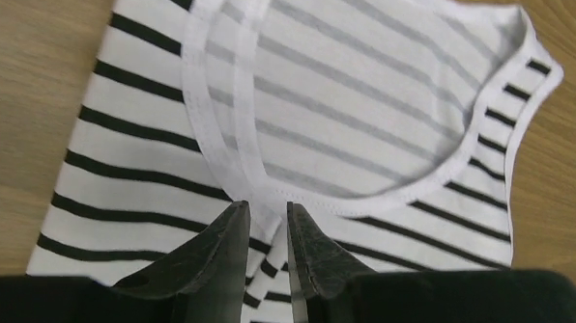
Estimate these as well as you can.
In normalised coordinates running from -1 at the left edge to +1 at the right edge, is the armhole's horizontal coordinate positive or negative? positive
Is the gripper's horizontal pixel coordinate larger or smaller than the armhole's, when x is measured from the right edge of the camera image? larger
